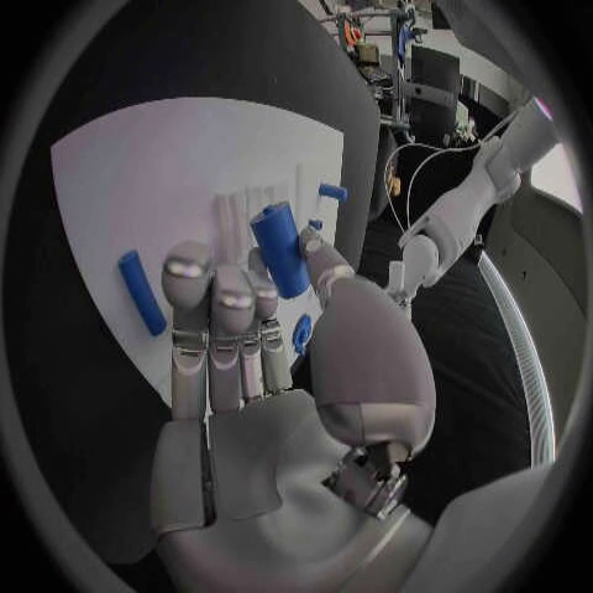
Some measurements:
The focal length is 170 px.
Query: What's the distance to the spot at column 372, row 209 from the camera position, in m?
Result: It's 1.234 m away.
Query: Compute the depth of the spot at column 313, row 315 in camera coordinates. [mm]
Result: 397 mm.
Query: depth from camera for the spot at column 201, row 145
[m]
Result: It's about 0.093 m away.
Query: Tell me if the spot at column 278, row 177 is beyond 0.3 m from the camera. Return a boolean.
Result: False
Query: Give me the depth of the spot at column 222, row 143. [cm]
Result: It's about 10.5 cm away.
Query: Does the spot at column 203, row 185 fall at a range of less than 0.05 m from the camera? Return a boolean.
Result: False
